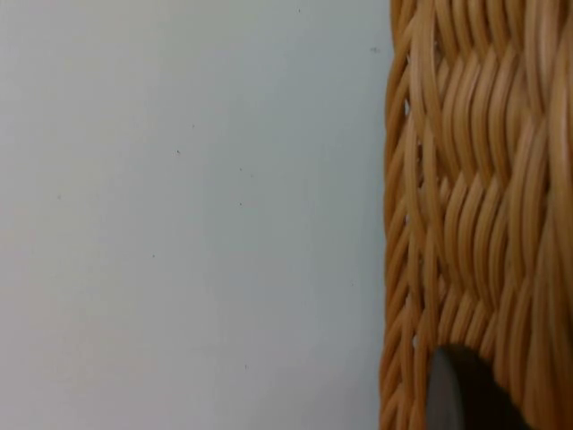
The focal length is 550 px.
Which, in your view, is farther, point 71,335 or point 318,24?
point 318,24

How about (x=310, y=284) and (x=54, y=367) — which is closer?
(x=54, y=367)

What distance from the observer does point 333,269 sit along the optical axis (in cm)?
28.1

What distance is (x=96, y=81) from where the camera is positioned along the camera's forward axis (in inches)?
8.74

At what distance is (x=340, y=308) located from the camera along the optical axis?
28.4 centimetres

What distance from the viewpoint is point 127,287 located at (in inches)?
9.01

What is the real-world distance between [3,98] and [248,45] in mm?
107

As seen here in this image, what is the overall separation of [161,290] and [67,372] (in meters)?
0.048

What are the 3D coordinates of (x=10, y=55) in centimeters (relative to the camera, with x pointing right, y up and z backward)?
(-10.4, 6.3, -20.7)

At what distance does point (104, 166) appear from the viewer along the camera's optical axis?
224 mm

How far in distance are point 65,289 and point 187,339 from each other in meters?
0.056

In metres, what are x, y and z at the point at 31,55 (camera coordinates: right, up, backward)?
(-0.098, 0.064, -0.210)

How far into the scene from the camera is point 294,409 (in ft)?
0.888

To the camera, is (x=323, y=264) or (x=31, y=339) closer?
(x=31, y=339)

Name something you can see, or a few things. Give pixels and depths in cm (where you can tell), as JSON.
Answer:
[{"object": "wicker wall", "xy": [474, 206]}, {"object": "white table", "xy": [180, 216], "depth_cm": 24.0}]

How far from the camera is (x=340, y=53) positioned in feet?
0.927

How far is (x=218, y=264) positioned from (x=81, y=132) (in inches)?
3.14

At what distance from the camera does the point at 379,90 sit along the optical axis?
294mm
